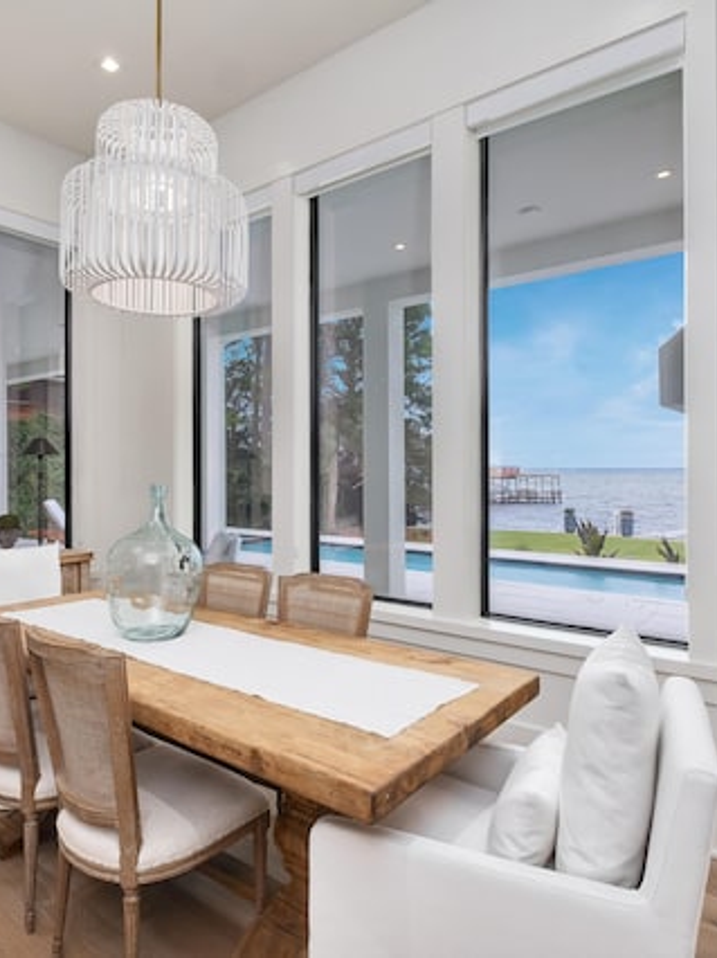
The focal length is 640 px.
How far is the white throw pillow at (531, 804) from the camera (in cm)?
123.1
